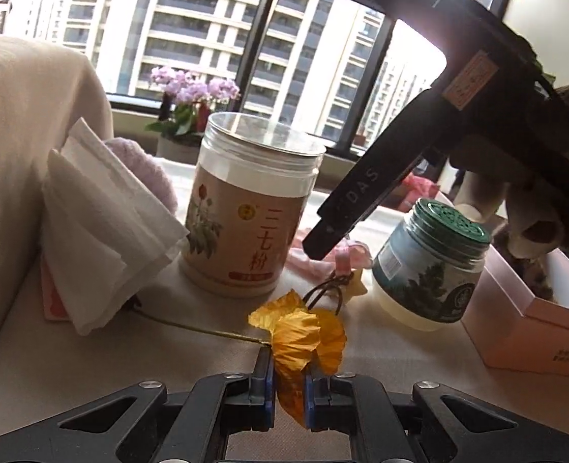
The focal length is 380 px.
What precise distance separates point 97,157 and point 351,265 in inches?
7.46

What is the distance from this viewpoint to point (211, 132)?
0.688ft

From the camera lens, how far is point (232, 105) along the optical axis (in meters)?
2.05

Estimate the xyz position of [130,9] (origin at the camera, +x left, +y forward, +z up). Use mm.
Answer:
(817, 1677, 1210)

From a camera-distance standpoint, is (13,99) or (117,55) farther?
(117,55)

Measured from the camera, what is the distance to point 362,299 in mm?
286

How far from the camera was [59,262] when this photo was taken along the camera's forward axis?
185 millimetres

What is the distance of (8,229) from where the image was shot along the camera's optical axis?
159 millimetres

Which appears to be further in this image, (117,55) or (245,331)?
(117,55)

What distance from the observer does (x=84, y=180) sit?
18.4 cm

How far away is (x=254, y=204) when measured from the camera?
0.21 metres

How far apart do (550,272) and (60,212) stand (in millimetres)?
524

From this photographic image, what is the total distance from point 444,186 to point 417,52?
882 mm

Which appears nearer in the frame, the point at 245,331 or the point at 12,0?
the point at 245,331

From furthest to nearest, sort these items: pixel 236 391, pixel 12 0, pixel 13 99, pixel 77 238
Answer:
pixel 12 0 > pixel 77 238 > pixel 13 99 > pixel 236 391

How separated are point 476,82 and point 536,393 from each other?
0.806ft

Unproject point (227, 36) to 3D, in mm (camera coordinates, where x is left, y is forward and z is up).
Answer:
(307, 1871, 1069)

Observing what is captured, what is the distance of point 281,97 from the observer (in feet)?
6.89

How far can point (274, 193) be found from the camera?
0.21m

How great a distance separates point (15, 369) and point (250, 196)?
15.5cm

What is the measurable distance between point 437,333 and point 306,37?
203.8cm

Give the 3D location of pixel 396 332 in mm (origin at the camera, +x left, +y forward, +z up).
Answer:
(-81, 260, -72)

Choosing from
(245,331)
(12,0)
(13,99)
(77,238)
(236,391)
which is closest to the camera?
(236,391)
